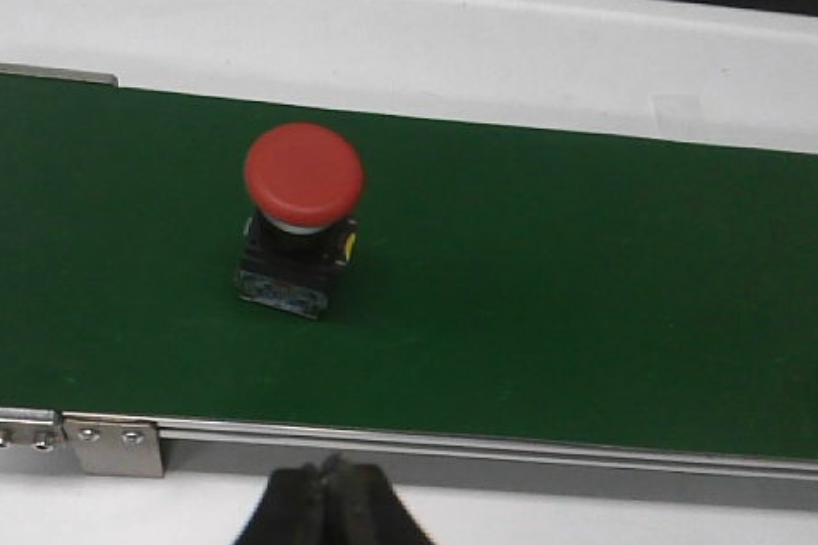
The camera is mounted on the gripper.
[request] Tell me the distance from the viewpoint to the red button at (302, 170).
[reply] Roughly 26 cm from the viewpoint.
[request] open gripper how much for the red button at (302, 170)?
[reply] About 4 cm across.
